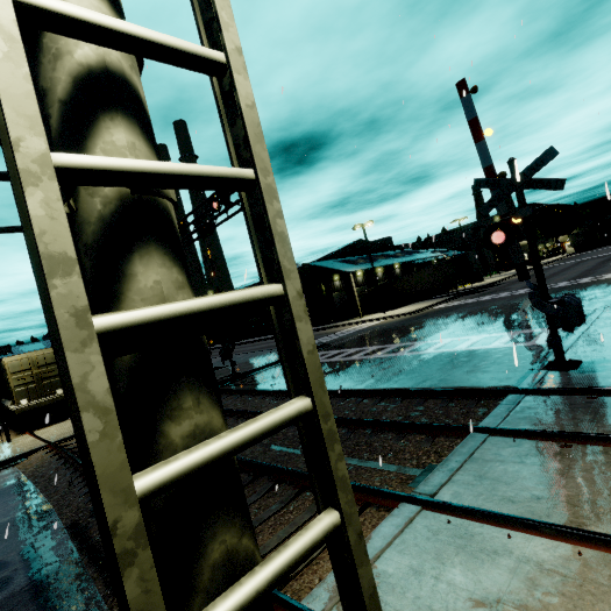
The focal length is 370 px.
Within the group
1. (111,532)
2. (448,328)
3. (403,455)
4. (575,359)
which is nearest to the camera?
(111,532)

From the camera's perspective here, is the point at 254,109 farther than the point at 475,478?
No

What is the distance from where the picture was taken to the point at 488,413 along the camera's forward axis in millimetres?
7743

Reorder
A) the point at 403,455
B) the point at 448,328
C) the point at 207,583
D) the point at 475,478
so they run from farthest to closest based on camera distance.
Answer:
the point at 448,328, the point at 403,455, the point at 475,478, the point at 207,583

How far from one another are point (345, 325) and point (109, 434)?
3994 cm

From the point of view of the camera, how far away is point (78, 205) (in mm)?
1390

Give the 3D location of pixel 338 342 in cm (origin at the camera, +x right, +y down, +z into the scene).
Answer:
(232, 274, 2730)

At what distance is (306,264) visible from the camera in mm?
46708

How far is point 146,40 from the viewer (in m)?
1.26

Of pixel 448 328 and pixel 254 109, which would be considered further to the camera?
pixel 448 328

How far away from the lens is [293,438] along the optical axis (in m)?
9.26

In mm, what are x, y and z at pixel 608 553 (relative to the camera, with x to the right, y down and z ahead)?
(2828, 2328, 3580)

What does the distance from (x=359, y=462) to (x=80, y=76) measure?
7282 millimetres

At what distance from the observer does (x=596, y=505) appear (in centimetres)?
425

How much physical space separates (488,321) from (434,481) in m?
17.0

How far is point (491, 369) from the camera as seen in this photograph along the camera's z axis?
37.3 ft

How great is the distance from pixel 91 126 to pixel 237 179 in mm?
585

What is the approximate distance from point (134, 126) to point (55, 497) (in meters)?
11.0

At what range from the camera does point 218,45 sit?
152 cm

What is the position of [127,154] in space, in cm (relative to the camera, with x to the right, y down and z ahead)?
(-70, -59, 143)

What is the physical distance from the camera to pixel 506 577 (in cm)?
354

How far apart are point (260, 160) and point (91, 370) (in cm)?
99

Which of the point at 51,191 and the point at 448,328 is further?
the point at 448,328
